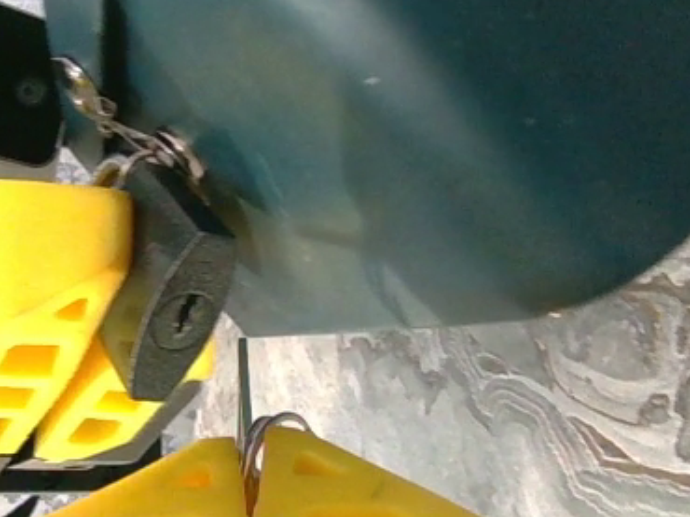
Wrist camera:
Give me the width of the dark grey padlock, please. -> 0.7 inches
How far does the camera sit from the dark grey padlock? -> 4.5 inches
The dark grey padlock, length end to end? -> 1.5 inches
